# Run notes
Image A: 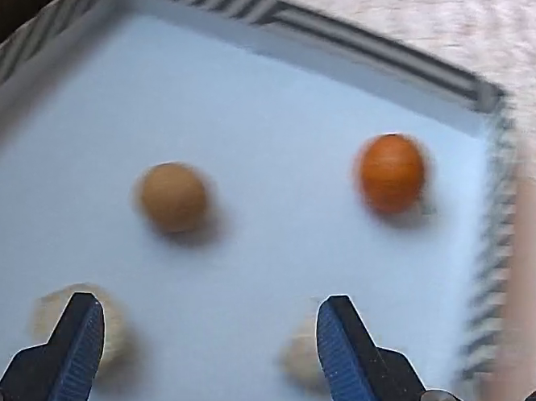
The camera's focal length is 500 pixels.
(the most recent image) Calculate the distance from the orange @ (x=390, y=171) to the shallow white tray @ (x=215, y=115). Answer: approximately 88 mm
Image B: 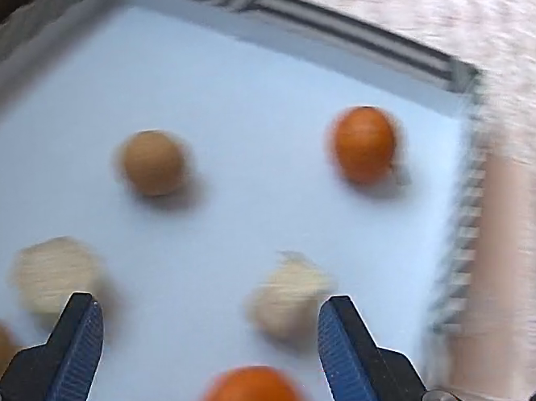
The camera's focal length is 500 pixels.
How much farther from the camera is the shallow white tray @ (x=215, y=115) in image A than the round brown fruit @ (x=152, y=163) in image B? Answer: 45 mm
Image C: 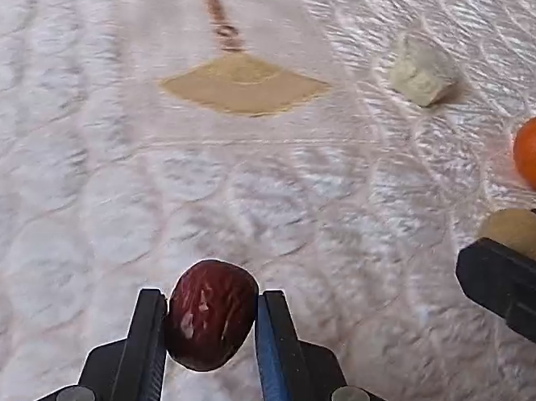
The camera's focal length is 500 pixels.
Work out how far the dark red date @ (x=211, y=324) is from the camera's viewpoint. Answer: approximately 112 mm
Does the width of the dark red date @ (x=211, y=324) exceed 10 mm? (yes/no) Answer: yes
